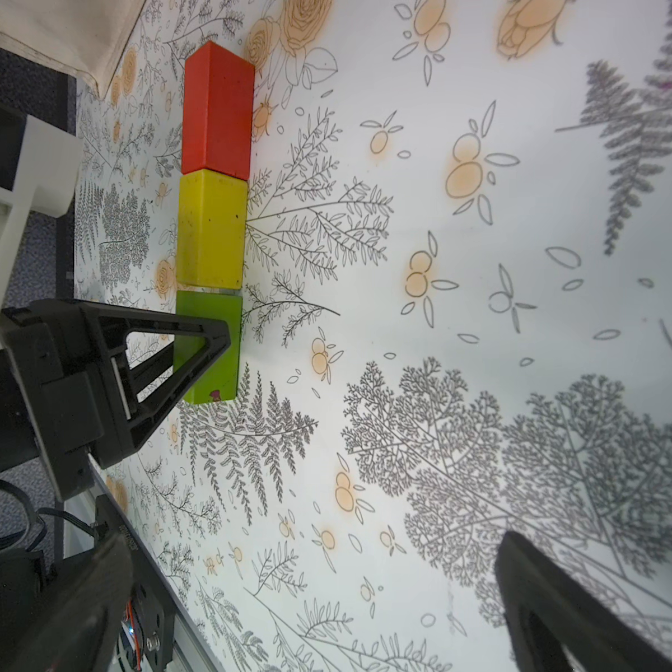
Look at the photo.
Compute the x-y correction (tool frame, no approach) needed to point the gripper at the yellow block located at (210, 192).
0.056 m to the left, 0.062 m up
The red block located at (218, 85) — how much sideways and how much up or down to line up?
0.050 m to the left, 0.111 m up
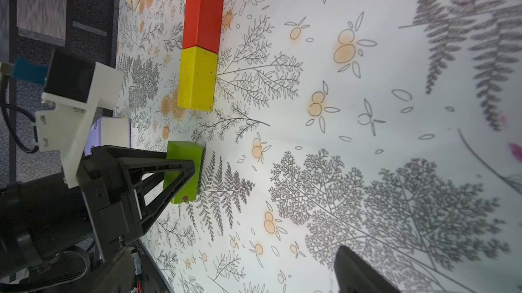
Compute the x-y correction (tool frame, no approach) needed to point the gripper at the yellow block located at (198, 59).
0.035 m to the left, 0.062 m up
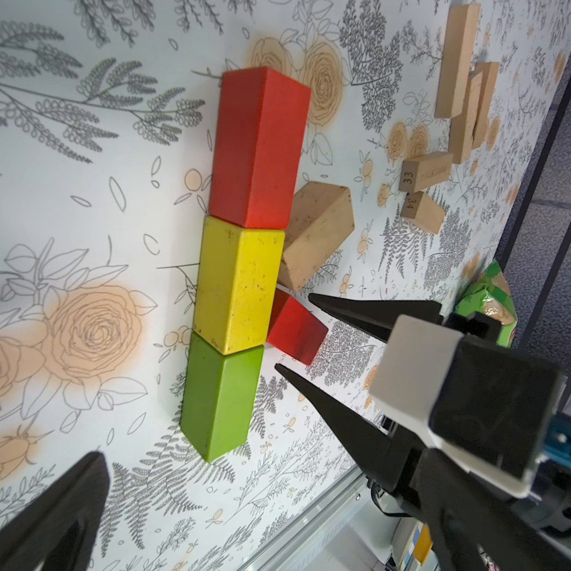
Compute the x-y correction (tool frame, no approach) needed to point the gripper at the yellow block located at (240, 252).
0.008 m to the left, 0.035 m up
